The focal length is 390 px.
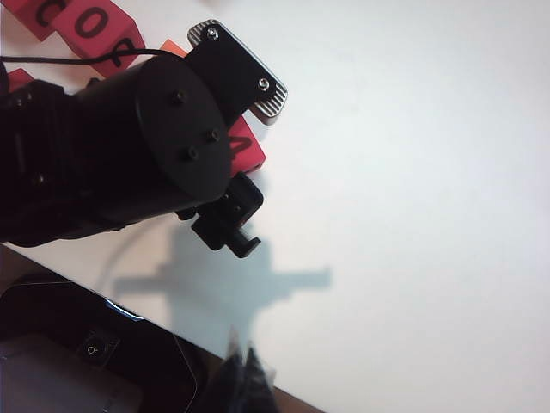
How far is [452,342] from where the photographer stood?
0.412m

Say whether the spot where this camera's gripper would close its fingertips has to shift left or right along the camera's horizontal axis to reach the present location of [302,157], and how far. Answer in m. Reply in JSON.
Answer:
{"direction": "right", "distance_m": 0.032}

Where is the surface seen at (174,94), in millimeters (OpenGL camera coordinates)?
(-43, 45, -159)

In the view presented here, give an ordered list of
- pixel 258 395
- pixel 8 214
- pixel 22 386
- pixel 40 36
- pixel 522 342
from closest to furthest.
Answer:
pixel 258 395, pixel 8 214, pixel 40 36, pixel 522 342, pixel 22 386

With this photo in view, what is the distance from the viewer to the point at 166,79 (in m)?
0.158

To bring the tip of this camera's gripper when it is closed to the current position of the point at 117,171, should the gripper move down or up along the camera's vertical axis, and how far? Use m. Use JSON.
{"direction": "up", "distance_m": 0.049}

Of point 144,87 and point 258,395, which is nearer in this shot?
point 258,395

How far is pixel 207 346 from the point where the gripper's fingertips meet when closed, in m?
0.304

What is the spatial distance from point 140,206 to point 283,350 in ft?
0.926

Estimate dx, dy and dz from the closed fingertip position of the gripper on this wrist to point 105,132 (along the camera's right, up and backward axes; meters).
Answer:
(-0.053, 0.063, -0.043)

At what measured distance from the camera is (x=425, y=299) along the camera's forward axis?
0.412 m

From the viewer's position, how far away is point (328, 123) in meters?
0.416

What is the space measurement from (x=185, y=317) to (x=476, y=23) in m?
0.454

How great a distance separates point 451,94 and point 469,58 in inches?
1.95

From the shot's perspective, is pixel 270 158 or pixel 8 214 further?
pixel 270 158

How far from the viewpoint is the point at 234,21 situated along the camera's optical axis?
412mm

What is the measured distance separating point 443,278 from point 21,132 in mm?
398

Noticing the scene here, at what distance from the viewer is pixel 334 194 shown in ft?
1.344

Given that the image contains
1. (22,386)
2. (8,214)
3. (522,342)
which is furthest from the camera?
(22,386)

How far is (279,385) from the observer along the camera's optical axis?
0.383 metres

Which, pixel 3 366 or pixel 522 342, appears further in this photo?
pixel 3 366

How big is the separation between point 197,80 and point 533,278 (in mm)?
427

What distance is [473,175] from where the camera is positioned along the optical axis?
1.422ft

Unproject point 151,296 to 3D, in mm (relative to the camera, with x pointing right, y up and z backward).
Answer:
(-123, -87, -375)

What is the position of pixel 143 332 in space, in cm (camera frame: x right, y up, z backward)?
(-32.9, -30.8, -95.1)

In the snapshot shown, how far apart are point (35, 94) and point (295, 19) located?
1.111ft

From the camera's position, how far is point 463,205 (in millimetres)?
428
